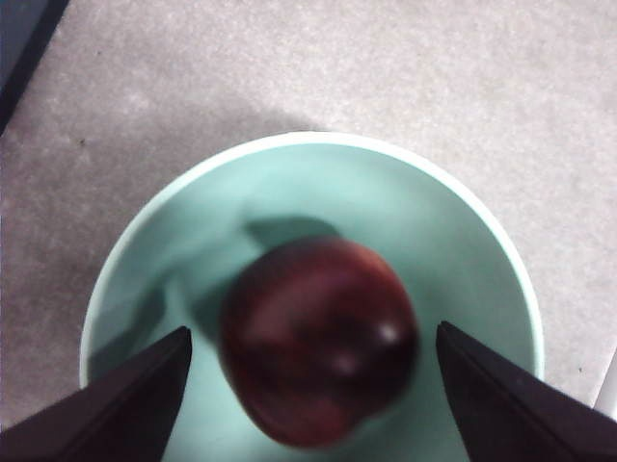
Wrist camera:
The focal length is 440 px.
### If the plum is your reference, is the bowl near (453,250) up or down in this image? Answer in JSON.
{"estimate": "up"}

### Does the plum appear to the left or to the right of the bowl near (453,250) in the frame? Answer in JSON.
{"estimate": "left"}

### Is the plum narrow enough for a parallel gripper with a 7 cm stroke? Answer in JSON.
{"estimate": true}

